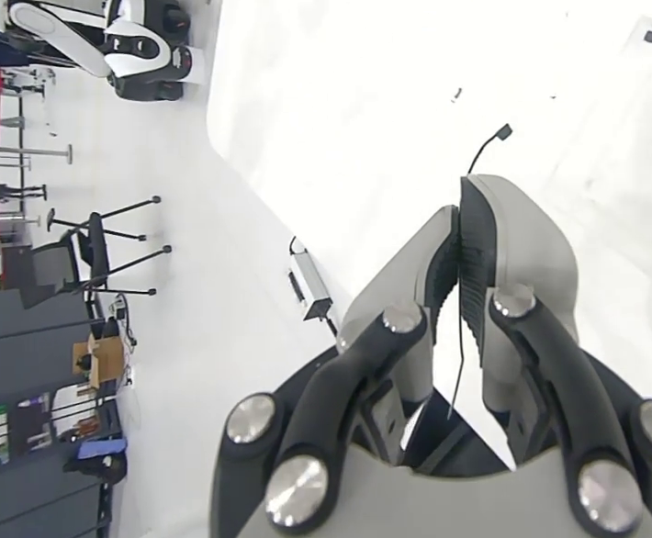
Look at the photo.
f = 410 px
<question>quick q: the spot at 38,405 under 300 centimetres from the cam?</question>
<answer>no</answer>
